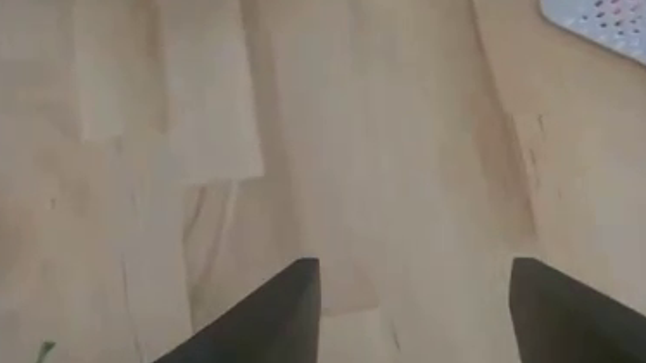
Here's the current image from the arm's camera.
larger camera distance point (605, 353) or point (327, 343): point (327, 343)
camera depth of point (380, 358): 11 inches
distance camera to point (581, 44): 13 inches
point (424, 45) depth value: 13 inches
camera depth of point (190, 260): 11 inches
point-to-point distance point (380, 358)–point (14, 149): 8 inches
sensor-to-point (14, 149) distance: 12 inches
